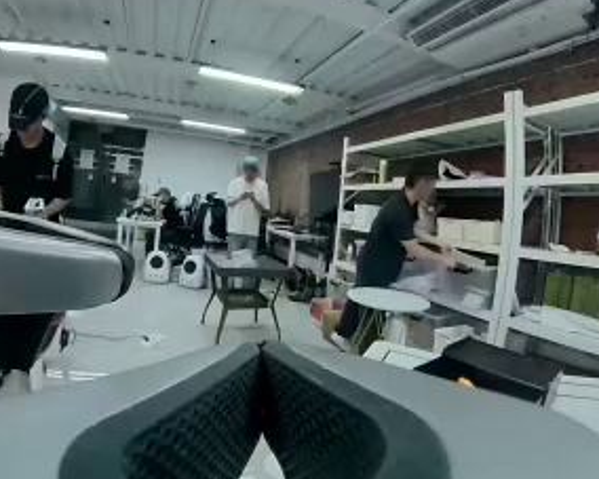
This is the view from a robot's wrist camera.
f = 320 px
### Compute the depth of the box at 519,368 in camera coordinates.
~0.64 m

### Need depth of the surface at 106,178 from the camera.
~5.27 m

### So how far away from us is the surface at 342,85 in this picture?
~4.13 m

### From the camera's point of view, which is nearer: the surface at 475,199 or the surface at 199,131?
the surface at 475,199

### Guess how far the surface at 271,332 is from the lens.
~2.97 m

